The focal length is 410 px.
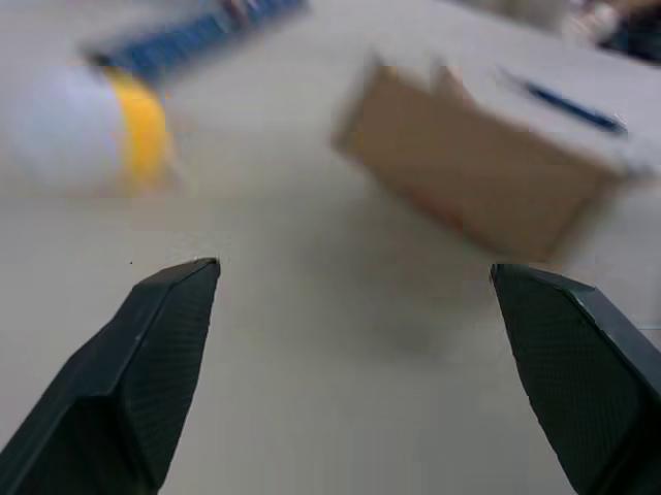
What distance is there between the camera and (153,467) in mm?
65

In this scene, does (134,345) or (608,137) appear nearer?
(134,345)

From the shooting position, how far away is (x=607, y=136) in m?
0.43

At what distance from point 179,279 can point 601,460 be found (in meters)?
0.08

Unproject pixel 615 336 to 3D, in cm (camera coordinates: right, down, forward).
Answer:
(4.5, 1.4, 6.4)

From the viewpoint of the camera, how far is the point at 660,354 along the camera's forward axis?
61mm

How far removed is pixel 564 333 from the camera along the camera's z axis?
7.3 centimetres

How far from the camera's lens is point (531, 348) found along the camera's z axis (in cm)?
8.4

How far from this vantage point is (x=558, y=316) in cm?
7.5

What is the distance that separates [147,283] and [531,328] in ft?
0.26

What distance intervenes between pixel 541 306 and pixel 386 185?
0.764 ft

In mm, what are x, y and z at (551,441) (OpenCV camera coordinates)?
(42, 36, 76)

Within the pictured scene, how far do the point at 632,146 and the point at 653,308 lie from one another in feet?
0.86

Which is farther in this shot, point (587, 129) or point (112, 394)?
point (587, 129)

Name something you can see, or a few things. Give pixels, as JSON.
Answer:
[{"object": "box", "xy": [485, 176]}]

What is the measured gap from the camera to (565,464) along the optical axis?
2.81 inches

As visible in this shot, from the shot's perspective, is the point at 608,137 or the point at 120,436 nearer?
the point at 120,436

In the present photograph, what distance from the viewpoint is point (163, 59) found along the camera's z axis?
0.38 metres
